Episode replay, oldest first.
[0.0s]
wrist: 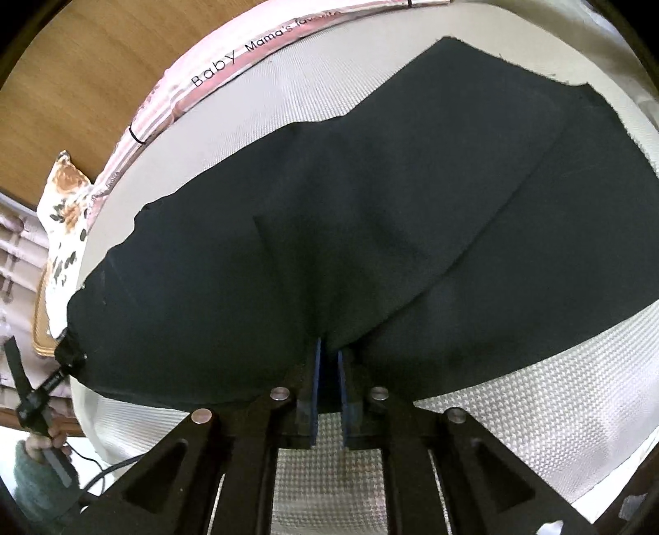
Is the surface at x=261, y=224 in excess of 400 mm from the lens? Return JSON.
{"estimate": false}

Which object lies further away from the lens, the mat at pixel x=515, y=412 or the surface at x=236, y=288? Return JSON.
{"estimate": "surface at x=236, y=288"}

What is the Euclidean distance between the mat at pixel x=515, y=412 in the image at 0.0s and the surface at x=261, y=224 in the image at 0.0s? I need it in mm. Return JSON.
{"estimate_mm": 182}

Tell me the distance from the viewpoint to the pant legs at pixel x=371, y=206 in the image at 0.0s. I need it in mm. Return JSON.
{"estimate_mm": 132}

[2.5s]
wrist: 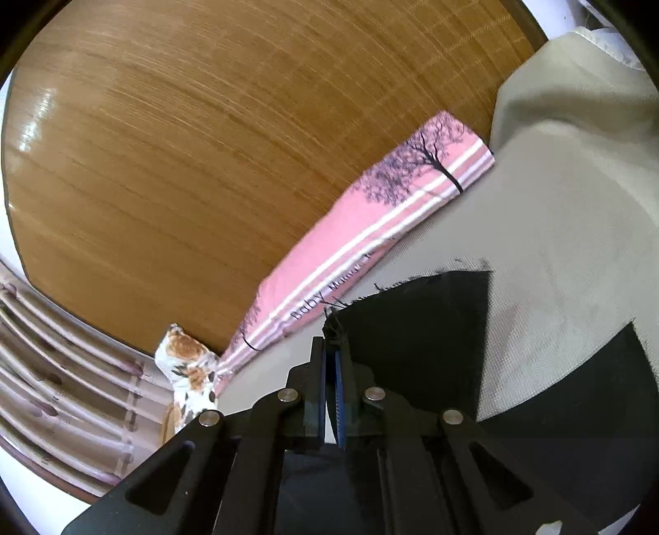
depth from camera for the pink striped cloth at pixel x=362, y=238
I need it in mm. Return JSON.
{"estimate_mm": 410}

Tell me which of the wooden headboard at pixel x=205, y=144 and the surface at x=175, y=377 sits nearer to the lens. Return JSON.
{"estimate": "wooden headboard at pixel x=205, y=144"}

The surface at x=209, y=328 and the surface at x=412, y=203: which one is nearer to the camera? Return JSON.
{"estimate": "surface at x=412, y=203"}

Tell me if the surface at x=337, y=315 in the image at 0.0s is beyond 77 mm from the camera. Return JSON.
{"estimate": true}

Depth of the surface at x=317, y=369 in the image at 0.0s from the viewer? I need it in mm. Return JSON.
{"estimate_mm": 95}

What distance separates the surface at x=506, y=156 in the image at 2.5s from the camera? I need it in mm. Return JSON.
{"estimate_mm": 300}

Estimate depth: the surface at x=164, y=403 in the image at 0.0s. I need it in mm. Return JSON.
{"estimate_mm": 151}

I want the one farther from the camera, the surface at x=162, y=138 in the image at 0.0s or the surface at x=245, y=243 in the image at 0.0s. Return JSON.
{"estimate": "surface at x=162, y=138 in the image at 0.0s"}

